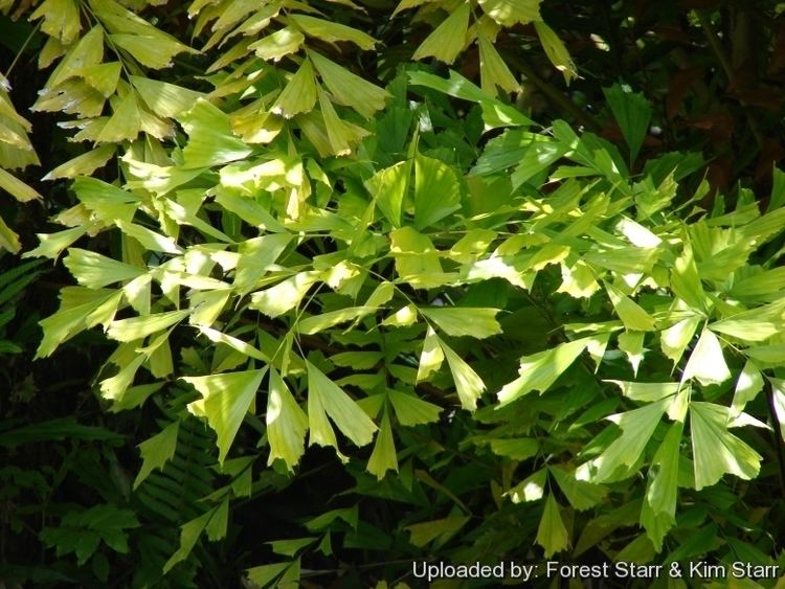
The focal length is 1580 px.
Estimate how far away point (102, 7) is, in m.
2.322
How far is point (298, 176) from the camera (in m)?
2.123
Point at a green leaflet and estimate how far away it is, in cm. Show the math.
Pixel: (665, 475)
Edge pixels: (652, 540), (674, 423)
Apparent size = √((674 - 652)² + (540 - 423)²) = 119 px
True size ≈ 14.7 cm
Distance = focal length · true size / apparent size = 1580 · 14.7 / 119 = 195.2 cm
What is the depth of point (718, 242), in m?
2.034
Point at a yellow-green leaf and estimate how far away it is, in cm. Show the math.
Pixel: (284, 423)
Edge pixels: (272, 366), (291, 470)
Apparent size = √((291 - 272)² + (470 - 366)²) = 106 px
True size ≈ 13.3 cm
Distance = focal length · true size / apparent size = 1580 · 13.3 / 106 = 198.2 cm
